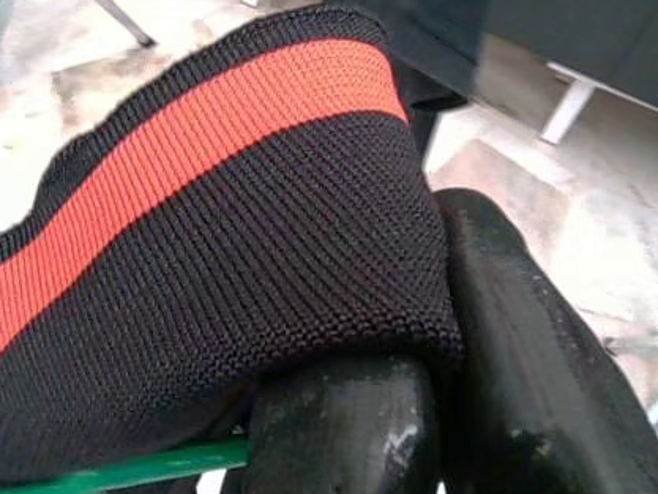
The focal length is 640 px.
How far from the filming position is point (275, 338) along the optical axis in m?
0.061

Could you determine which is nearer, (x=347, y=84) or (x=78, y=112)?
(x=347, y=84)

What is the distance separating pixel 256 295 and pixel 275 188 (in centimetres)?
1.1

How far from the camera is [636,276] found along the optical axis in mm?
1228

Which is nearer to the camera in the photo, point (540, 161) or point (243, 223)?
point (243, 223)

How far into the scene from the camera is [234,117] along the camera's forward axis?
6.9 centimetres

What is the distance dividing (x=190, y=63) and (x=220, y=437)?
46mm

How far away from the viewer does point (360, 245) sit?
2.51 inches

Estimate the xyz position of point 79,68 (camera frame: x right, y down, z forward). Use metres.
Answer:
(-0.494, -0.353, 1.249)

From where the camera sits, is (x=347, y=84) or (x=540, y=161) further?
(x=540, y=161)

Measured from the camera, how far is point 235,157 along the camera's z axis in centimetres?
6.8

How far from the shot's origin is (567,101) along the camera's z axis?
131.8cm

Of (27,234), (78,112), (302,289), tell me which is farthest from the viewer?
(78,112)

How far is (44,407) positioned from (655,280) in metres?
1.328

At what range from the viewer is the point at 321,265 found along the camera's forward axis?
2.46 inches

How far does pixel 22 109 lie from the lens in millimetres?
1156

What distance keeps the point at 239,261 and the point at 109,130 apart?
0.027 m

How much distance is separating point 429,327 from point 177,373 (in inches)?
1.03

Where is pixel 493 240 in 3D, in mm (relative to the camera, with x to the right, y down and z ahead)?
(20, -1, 77)

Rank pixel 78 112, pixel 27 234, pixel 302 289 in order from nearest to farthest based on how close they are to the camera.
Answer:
pixel 302 289
pixel 27 234
pixel 78 112

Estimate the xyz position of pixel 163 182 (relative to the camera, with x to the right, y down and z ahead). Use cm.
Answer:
(-1.8, -0.7, 7.1)

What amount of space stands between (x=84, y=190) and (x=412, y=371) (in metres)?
0.046

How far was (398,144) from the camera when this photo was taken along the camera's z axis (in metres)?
0.074
